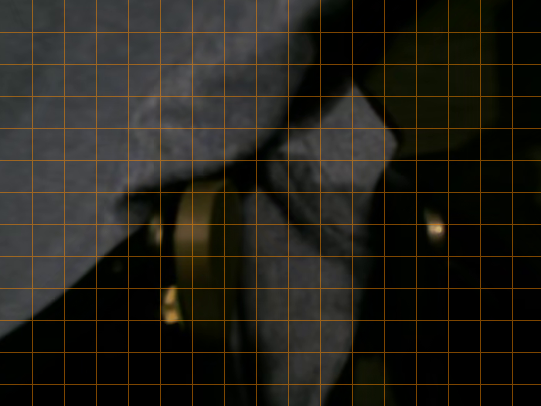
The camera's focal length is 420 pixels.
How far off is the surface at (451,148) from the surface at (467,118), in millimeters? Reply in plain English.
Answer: About 10 millimeters apart.
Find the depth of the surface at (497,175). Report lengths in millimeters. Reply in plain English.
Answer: Estimated at 119 millimeters.
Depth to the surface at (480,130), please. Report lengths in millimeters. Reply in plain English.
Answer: Roughly 122 millimeters.
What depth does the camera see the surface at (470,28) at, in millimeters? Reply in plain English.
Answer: 122 millimeters, roughly.
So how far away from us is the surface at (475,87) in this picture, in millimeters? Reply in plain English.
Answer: Its depth is about 123 millimeters.
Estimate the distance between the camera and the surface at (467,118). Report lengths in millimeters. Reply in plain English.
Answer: Approximately 124 millimeters.
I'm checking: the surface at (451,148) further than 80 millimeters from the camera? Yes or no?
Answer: yes
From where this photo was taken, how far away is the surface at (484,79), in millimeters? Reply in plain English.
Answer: It's roughly 122 millimeters from the lens.
